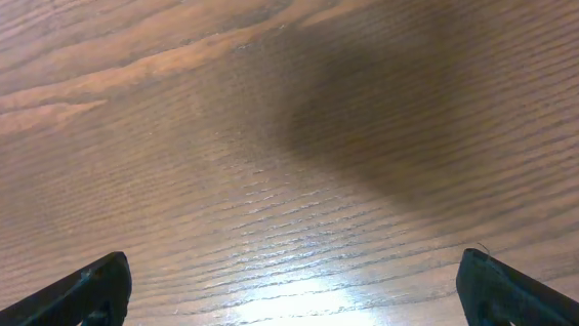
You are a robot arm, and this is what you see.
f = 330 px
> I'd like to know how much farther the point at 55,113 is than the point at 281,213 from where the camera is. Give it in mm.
42 mm
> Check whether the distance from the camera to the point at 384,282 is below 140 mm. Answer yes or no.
No
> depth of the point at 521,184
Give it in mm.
165 mm
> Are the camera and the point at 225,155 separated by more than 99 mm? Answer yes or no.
Yes
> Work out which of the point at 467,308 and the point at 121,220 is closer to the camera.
The point at 467,308
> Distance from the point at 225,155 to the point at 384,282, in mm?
115 mm
